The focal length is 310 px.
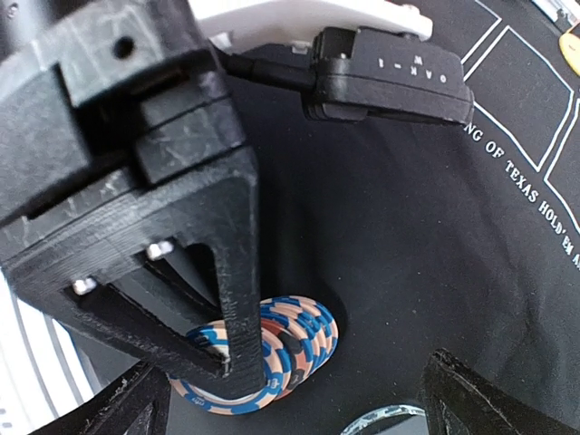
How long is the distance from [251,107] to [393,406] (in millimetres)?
165

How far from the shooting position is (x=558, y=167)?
14.1 cm

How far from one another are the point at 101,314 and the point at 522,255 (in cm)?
18.4

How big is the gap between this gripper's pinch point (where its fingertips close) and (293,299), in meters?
0.030

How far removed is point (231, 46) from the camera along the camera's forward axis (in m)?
0.075

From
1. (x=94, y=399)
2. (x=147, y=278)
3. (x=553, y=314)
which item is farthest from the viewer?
(x=553, y=314)

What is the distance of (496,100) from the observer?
14.8cm

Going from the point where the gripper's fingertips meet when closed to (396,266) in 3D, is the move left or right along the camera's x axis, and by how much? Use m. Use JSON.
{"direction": "right", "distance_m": 0.047}

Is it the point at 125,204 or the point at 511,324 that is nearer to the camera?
the point at 125,204

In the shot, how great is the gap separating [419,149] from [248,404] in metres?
0.137

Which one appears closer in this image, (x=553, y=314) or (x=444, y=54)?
(x=444, y=54)

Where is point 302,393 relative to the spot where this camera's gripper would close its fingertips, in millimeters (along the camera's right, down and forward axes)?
(3, 30, 34)

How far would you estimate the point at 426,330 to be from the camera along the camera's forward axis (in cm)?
13.0

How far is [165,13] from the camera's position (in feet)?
0.098

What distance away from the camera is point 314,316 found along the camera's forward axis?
0.363ft

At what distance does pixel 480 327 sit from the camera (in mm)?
129

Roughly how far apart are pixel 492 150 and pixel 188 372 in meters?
0.175

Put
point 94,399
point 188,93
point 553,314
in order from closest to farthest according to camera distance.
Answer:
point 188,93 < point 94,399 < point 553,314

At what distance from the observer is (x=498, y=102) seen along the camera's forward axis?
0.148 meters

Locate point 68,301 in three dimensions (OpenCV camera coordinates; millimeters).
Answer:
(-48, 19, 53)

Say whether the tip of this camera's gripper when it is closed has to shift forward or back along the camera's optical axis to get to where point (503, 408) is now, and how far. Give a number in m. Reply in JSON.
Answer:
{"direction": "back", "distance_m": 0.041}

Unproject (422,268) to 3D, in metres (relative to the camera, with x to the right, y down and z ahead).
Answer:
(0.062, 0.025, 0.135)

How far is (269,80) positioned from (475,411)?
0.354 feet

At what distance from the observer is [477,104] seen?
0.148 m

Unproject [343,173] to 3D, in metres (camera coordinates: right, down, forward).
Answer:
(0.025, -0.020, 0.143)

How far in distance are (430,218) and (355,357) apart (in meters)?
0.074

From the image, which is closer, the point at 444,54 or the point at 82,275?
the point at 82,275
